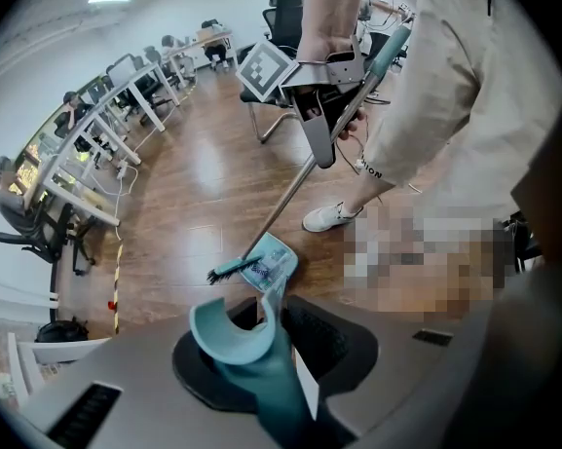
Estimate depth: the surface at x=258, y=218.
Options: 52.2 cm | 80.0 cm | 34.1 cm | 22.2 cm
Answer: 80.0 cm
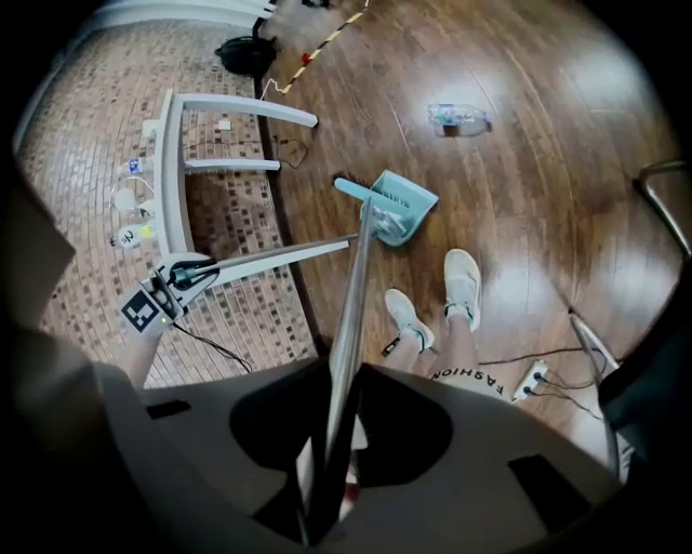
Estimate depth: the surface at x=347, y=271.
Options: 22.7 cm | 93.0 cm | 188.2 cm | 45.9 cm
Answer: 93.0 cm
